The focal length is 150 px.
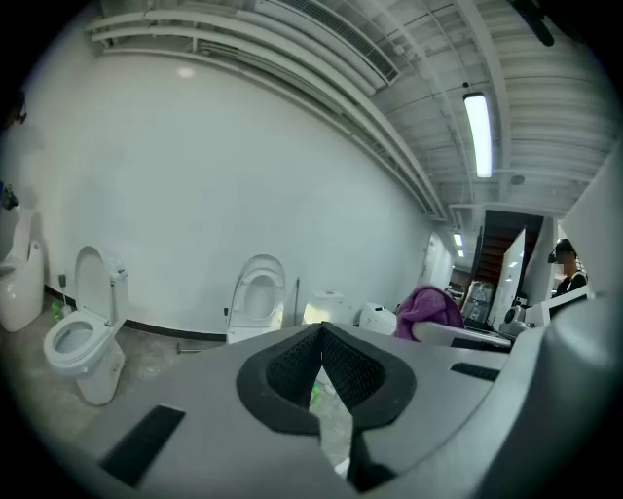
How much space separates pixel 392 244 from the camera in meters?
2.480

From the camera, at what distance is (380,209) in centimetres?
214.7

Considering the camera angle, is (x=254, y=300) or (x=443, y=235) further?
(x=443, y=235)

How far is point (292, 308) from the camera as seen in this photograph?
5.311 ft

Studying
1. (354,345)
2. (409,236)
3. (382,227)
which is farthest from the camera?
(409,236)

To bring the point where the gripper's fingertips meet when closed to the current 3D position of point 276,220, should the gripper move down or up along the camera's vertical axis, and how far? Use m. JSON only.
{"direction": "up", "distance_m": 0.324}

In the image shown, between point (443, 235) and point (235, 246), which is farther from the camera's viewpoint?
point (443, 235)

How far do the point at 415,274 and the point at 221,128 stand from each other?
439.0cm

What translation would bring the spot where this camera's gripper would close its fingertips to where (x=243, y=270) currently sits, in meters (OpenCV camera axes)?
(-0.535, 0.102, 0.870)

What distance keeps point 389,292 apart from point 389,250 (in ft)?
2.958

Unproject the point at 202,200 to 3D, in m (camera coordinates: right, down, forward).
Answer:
(-0.958, -0.405, 1.015)

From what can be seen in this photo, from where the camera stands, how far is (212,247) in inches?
43.93

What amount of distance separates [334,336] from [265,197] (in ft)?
4.595

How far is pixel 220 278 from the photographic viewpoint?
1.183 m

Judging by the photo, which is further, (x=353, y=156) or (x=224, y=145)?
(x=353, y=156)

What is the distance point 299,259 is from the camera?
157.1cm

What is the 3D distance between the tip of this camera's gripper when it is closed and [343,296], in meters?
1.499

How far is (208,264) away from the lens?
1116 millimetres

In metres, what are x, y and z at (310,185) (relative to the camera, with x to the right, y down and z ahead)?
(-0.083, -0.673, 1.495)

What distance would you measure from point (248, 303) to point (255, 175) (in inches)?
43.15

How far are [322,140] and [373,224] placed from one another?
4.383 feet

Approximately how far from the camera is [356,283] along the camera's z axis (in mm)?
2120

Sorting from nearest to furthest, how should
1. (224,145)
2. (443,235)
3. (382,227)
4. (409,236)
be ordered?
(224,145)
(382,227)
(409,236)
(443,235)

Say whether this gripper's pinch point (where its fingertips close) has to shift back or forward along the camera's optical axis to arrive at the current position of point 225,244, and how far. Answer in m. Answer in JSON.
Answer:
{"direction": "forward", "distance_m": 1.059}

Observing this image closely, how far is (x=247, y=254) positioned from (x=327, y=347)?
4.456 feet

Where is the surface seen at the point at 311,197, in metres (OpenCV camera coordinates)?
(-0.063, -0.553, 1.532)

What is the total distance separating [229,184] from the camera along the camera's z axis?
110.3cm
